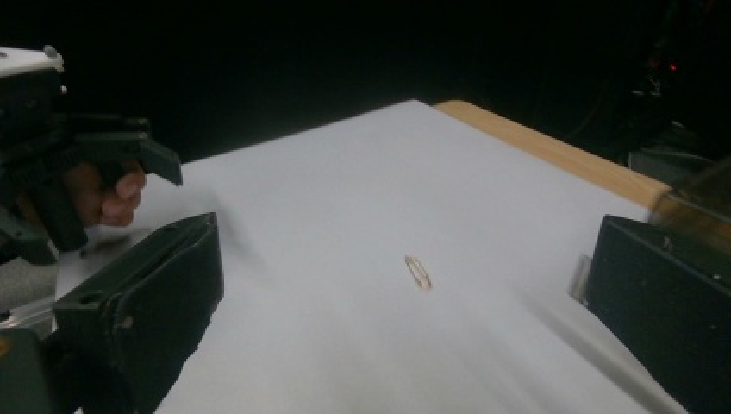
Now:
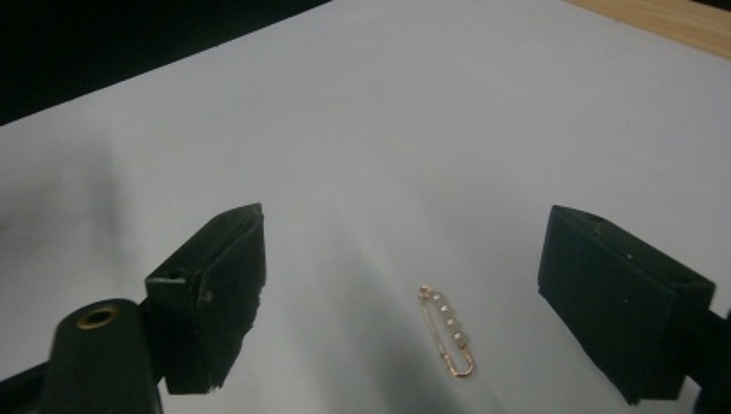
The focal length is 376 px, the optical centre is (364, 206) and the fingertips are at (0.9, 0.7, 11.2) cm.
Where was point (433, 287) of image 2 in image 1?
[414, 255]
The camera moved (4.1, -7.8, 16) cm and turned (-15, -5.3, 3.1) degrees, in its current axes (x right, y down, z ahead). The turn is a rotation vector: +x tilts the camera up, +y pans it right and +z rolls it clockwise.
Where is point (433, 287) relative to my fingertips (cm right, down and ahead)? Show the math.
Same point in image 1: (414, 255)
Lens distortion: small
With the camera's turn undone = (414, 255) rotated by (15, 5.3, -3.1) degrees = (450, 152)
Disparity in y = 152 - 287 = -135 px
Pixels from centre = 152 - 206 = -54 px
Depth = (focal length × move down - pixels from centre × move ahead) / disparity = (376 × (-7.8) - (-54) × 16) / (-135) = (-2932.8 - (-864)) / (-135) = -2068.8 / (-135) = 15.3 cm
Right of the camera = (x - centre x) × depth / focal length = (433 - 364) × 15.3 / 376 = 2.8 cm
Down from the camera = (y - centre y) × depth / focal length = (287 - 206) × 15.3 / 376 = 3.3 cm
From the fingertips = (right, down, depth) - fingertips = (2.8, 3.3, 15.3) - (0.9, 0.7, 11.2) = (1.9, 2.6, 4.1) cm
Between the fingers? no
